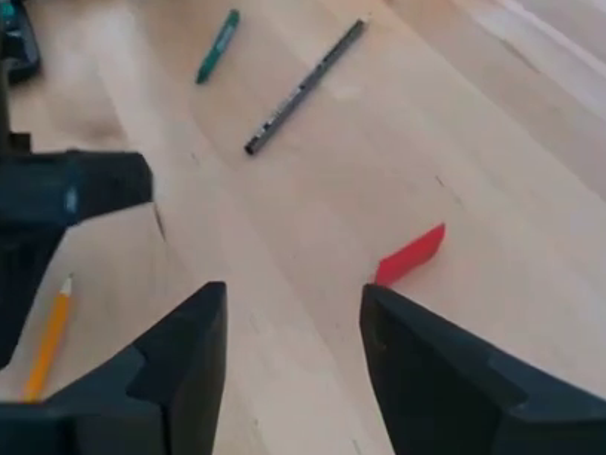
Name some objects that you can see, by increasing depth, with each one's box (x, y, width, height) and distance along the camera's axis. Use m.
1. red plastic piece: [374, 223, 72, 62]; 0.246 m
2. yellow pencil: [22, 275, 51, 128]; 0.257 m
3. black pen: [245, 19, 122, 137]; 0.315 m
4. green marker: [196, 9, 45, 76]; 0.372 m

